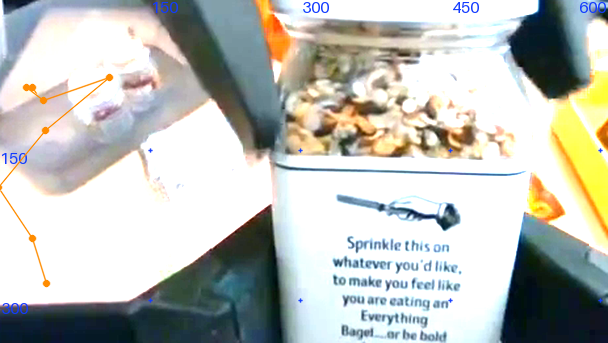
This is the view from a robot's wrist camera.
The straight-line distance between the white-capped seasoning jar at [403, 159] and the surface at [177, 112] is 38.1cm.
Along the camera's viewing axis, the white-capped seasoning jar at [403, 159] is 6.6cm out.
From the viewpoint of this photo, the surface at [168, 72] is 44.3cm away.
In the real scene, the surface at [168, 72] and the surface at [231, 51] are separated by 41.1cm, point to point.
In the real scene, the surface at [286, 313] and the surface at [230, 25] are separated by 5.2cm, point to point.
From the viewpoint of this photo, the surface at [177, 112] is 41.8cm away.
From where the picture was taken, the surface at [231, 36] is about 6.1cm away.
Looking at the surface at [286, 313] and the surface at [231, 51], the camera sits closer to the surface at [231, 51].
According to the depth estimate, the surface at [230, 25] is 6.1cm from the camera.
